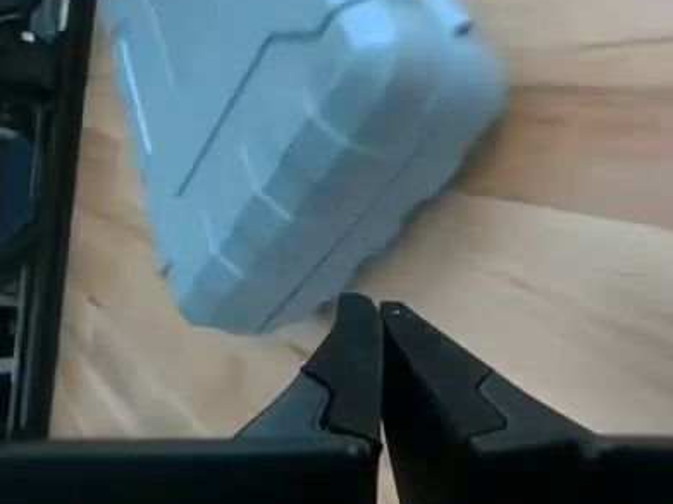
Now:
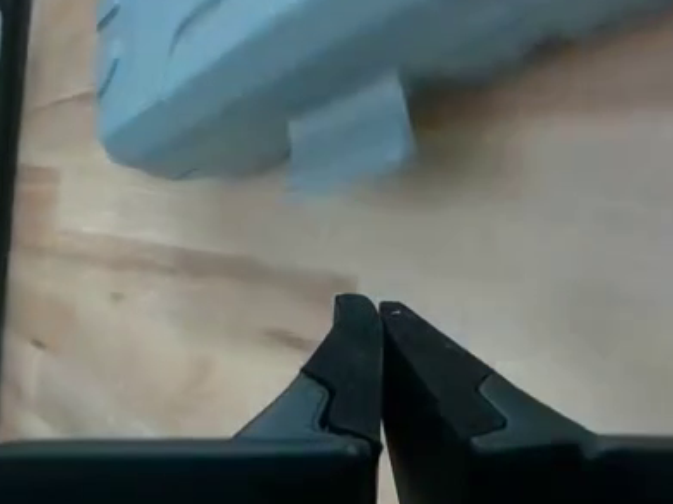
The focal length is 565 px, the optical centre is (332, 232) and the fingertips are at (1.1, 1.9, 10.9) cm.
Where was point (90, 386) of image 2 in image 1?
[136, 354]
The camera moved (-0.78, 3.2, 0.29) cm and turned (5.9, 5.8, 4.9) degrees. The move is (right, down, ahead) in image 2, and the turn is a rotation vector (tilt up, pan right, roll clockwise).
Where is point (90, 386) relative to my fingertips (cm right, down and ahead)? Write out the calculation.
In image 1: (136, 354)
Lens distortion: small
Without the rotation = (136, 354) rotated by (-5.9, -5.8, -4.9) degrees = (77, 443)
Disparity in y = 443 - 386 = 57 px
Pixels from centre = 443 - 232 = 211 px
Depth = (focal length * move down - pixels from centre * move ahead) / disparity = (565 * 3.2 - 211 * 0.29) / 57 = (1808 - 61.19) / 57 = 1746.81 / 57 = 30.6 cm
Right of the camera ≈ -13.3 cm
Down from the camera ≈ 8.4 cm
From the fingertips = (right, down, depth) - fingertips = (-13.3, 8.4, 30.6) - (1.1, 1.9, 10.9) = (-14.4, 6.5, 19.7) cm
Between the fingers? no
